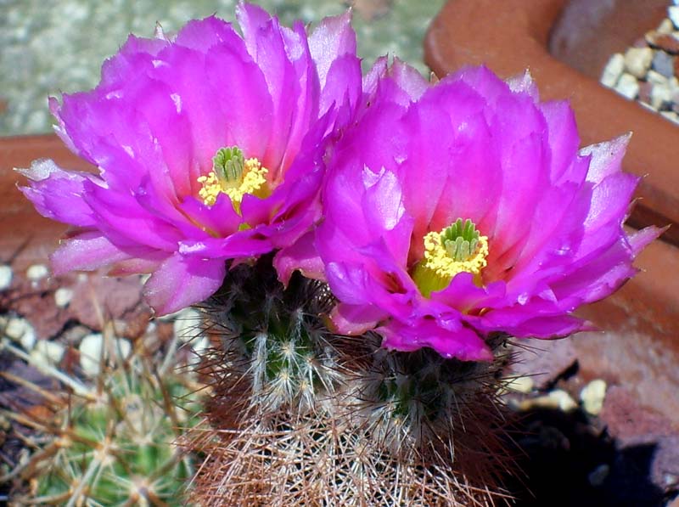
How far should the jaws open to grab the magenta flower seen at (470,216)?

6.4cm.

i need the depth for the magenta flower seen at (470,216)

25.6cm.

